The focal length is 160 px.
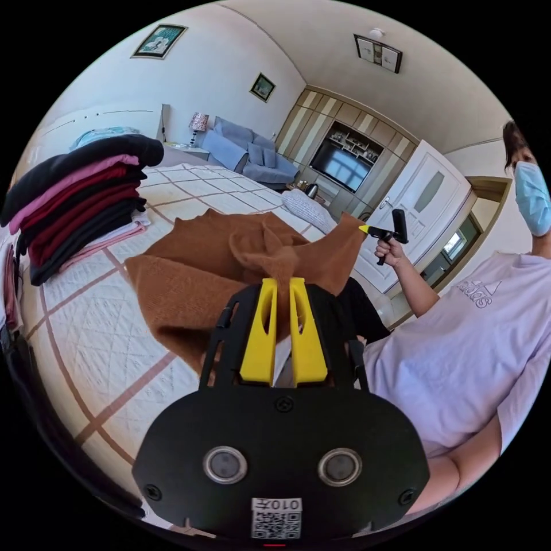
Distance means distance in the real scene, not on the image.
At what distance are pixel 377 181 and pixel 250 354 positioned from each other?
458.9 cm

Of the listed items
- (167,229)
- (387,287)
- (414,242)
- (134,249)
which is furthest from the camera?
(387,287)

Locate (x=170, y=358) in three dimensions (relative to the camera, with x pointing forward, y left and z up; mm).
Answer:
(195, 160, -116)

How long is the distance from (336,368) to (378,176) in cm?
459.7

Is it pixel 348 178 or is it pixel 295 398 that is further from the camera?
pixel 348 178

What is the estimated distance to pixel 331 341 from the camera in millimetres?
75

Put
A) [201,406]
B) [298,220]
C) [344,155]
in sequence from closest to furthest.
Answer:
[201,406] → [298,220] → [344,155]

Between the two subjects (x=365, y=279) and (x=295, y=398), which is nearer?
(x=295, y=398)

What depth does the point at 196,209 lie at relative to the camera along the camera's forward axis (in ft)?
1.679

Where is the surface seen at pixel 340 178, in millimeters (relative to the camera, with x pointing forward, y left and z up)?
(3507, -1637, 2676)

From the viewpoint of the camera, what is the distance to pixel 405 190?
1.626 metres

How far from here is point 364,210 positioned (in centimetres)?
354.3

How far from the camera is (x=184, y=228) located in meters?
0.385

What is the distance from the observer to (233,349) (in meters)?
0.072

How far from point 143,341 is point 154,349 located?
0.023 m

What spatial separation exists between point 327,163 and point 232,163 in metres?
2.887

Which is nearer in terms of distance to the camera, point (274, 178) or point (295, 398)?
point (295, 398)

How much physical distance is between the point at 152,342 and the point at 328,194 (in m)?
4.543

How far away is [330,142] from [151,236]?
4816 mm

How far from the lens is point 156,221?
38.0cm

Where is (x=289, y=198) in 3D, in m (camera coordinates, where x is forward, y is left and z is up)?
(0.830, -0.070, 0.459)

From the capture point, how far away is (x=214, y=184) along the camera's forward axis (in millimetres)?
773

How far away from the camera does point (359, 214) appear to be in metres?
3.639
